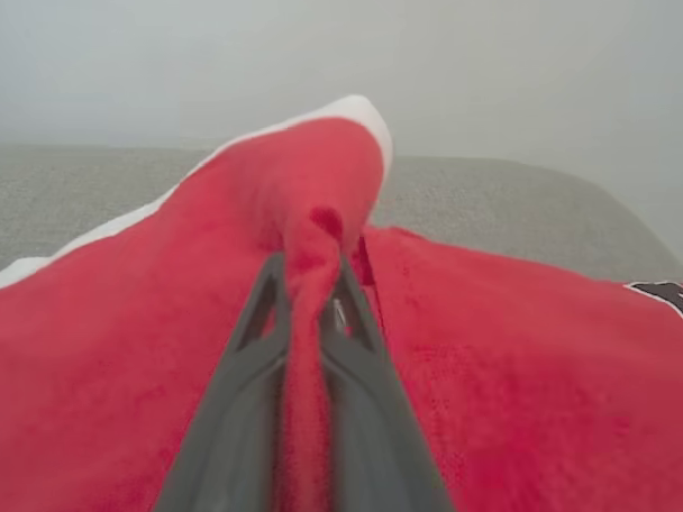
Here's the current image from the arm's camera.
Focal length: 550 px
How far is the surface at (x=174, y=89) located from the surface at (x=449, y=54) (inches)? 9.7 in.
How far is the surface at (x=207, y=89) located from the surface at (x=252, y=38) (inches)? 2.5 in.
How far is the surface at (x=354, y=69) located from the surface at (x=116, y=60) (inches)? 8.2 in.
